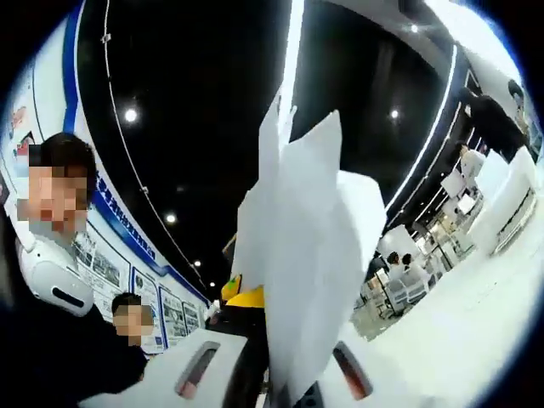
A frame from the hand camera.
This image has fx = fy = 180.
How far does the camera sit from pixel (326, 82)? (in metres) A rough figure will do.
Approx. 1.81 metres
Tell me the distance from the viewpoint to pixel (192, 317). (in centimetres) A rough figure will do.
Approx. 277 centimetres
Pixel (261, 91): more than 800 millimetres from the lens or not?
Yes
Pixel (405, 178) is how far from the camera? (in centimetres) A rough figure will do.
Approx. 345 centimetres
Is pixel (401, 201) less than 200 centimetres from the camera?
No
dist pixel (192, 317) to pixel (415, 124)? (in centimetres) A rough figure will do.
Approx. 589 centimetres
